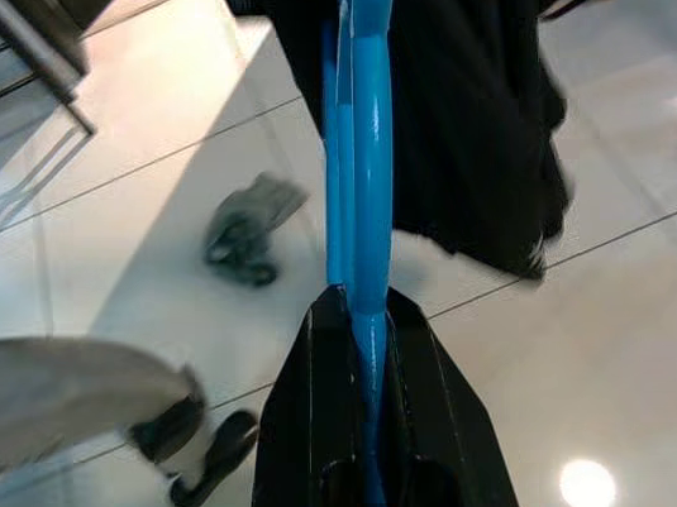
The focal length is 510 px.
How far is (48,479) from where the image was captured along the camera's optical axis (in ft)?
2.885

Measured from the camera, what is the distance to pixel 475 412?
7.4 cm

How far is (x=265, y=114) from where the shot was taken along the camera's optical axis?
3.612ft

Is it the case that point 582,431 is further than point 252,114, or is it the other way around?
point 252,114

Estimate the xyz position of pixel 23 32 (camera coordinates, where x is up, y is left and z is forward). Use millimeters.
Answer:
(476, 678, 1043)

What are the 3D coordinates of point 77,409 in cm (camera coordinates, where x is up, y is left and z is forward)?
(-11.8, 19.8, 38.0)

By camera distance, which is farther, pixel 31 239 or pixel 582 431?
pixel 31 239

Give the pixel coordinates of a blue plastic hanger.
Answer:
(370,127)

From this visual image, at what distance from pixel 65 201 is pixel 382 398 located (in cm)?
118.5

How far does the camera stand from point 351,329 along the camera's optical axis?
0.273 ft

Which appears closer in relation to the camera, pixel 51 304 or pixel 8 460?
pixel 8 460

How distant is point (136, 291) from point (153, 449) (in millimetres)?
518

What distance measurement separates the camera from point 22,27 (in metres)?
1.038

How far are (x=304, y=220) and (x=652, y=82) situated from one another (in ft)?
2.230

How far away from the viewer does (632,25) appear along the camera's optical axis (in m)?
0.977

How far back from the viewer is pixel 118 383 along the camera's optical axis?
1.389 feet

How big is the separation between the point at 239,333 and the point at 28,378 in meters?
0.564

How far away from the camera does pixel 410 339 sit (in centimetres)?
8.2
